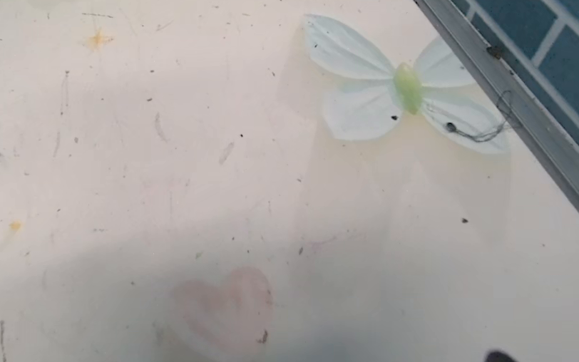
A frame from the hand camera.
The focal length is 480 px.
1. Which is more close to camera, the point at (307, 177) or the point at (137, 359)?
Going with the point at (137, 359).
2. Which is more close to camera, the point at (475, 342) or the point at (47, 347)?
Going with the point at (47, 347).
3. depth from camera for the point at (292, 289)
About 18.5 centimetres.
